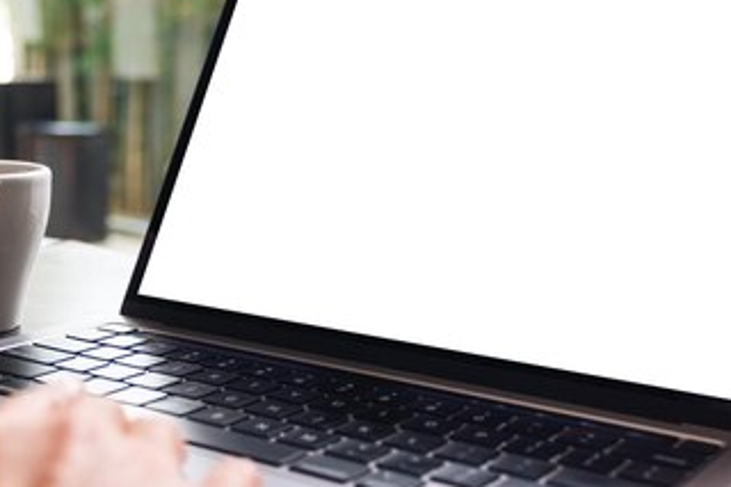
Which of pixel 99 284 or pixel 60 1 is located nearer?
pixel 99 284

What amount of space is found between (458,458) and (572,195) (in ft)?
0.58

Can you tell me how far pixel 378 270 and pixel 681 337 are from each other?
175 mm

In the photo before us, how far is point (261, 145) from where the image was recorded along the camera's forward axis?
74cm

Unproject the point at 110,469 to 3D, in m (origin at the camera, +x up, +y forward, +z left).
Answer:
(-0.07, 0.37, 0.08)

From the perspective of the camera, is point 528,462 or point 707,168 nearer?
point 528,462

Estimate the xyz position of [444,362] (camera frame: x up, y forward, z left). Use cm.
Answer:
(-6, 62, -4)

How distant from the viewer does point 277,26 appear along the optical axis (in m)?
0.76

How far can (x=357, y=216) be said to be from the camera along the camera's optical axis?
0.68 meters

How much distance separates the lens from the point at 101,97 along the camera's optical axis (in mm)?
4475

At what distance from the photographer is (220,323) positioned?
707 mm

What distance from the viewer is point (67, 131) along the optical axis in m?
4.08

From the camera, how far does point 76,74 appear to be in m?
4.55

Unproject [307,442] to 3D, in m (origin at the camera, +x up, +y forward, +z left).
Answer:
(-0.09, 0.51, 0.03)

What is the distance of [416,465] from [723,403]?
154mm

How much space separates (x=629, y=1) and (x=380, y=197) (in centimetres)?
17

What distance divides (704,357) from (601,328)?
0.17 feet

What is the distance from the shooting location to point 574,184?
0.62m

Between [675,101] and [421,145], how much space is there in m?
0.14

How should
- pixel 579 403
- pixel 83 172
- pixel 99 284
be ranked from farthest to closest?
pixel 83 172 → pixel 99 284 → pixel 579 403

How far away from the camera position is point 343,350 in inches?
25.9

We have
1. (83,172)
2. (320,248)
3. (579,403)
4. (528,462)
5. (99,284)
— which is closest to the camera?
(528,462)

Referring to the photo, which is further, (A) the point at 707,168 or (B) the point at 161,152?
(B) the point at 161,152
